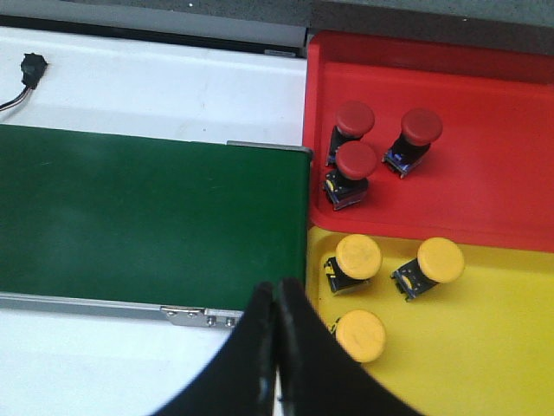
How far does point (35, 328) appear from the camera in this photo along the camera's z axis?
379mm

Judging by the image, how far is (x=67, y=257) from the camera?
13.23 inches

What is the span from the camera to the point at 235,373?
0.234ft

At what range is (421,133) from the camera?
39.3 centimetres

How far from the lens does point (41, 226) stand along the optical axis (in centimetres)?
34.5

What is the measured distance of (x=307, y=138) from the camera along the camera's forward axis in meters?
0.440

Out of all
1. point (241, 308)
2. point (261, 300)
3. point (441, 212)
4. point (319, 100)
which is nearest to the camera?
point (261, 300)

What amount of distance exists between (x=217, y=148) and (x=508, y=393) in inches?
13.11

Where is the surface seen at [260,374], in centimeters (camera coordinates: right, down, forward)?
(-0.2, 2.9, 7.1)

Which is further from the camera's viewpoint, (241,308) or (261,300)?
(241,308)

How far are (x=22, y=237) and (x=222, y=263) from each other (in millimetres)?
159

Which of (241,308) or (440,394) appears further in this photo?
(440,394)

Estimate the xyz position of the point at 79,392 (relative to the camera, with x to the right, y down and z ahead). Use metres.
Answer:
(-0.163, 0.162, 0.359)

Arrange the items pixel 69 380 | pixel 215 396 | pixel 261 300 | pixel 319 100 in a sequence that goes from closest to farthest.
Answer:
pixel 215 396, pixel 261 300, pixel 69 380, pixel 319 100

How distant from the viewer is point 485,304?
15.97 inches

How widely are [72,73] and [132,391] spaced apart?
1.158 feet

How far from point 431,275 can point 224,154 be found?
0.660 feet

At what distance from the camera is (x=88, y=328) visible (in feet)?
1.251

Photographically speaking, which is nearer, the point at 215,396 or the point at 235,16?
the point at 215,396

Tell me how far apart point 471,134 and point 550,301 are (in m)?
0.191

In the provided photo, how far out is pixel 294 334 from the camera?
8.4 centimetres

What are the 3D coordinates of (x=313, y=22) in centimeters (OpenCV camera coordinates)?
(4.3, -19.0, 46.3)

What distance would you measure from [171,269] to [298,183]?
12.9cm
